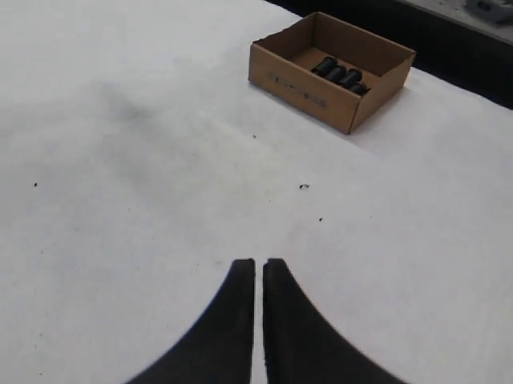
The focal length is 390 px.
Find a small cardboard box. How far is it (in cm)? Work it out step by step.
Pixel: (298, 86)
Edges: (255, 40), (392, 97)
Size in pixels = √((392 − 255)² + (97 − 40)²) = 148 px
Real size ≈ 18.9 cm
Distance from the camera = focal length × real size ÷ size in pixels = 390 × 18.9 ÷ 148 = 49.8 cm
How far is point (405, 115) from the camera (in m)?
0.486
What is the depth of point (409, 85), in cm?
53.6
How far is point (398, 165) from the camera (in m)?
0.422
